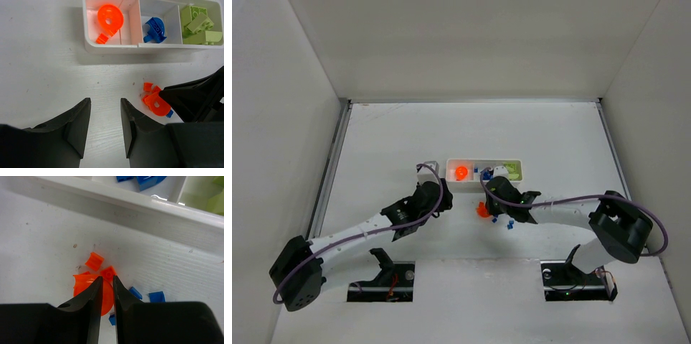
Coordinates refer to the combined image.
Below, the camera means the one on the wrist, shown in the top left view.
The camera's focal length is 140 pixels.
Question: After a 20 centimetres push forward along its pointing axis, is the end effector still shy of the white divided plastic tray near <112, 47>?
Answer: No

